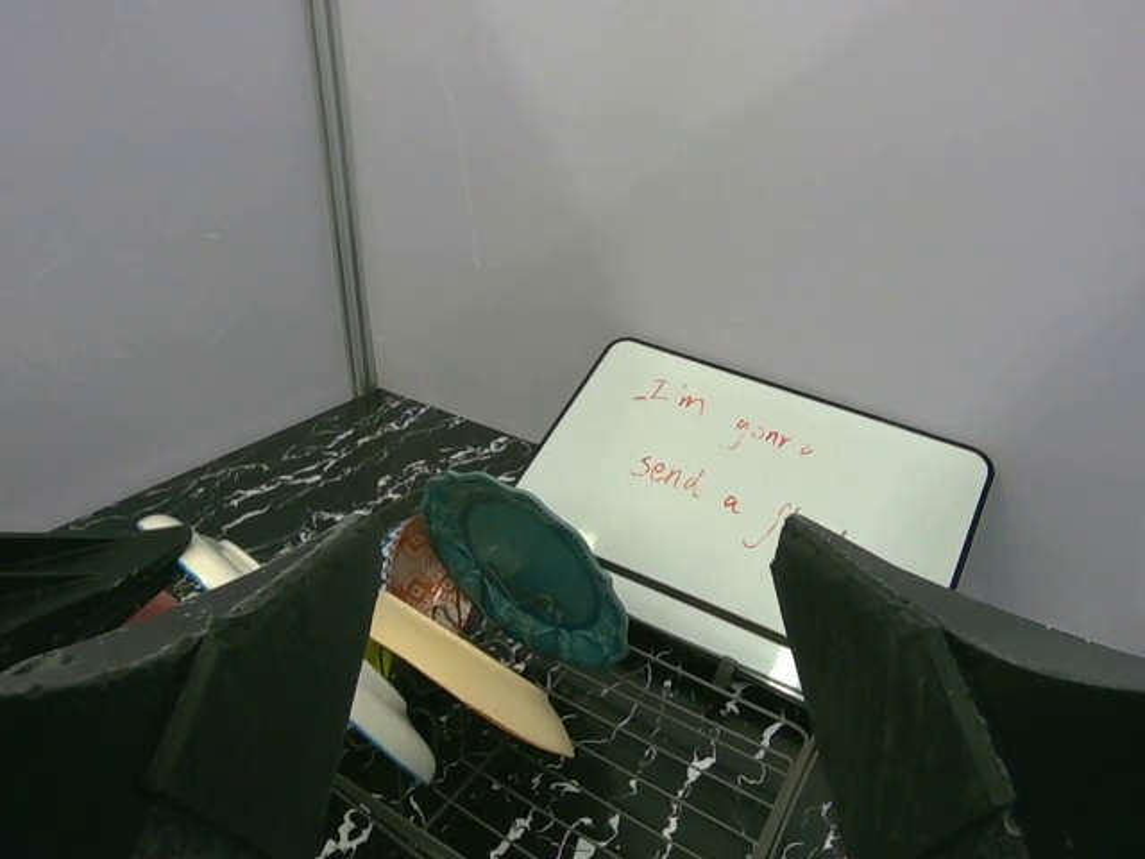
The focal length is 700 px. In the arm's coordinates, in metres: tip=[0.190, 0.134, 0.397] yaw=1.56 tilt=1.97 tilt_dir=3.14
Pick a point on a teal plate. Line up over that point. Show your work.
Teal plate: at (510, 553)
Spot straight below the gripper: below the image
Error right in the image ≈ -0.049 m
Error up in the image ≈ 0.347 m
Image right, in the arm's axes = (cos(yaw), sin(yaw)) = (cos(1.56), sin(1.56)) = (0.011, 1.000)
Image up, in the arm's axes = (-sin(yaw), cos(yaw)) = (-1.000, 0.011)
Move = error right × image right + error up × image up = -0.049 × (0.011, 1.000) + 0.347 × (-1.000, 0.011) = (-0.348, -0.045) m
Goal = tip + move = (0.190, 0.134) + (-0.348, -0.045) = (-0.158, 0.089) m
Length of the move = √((-0.348)² + (-0.045)²) = 0.351 m
Already lined up (within 0.02 m)? 0.351 ≥ 0.02, so no
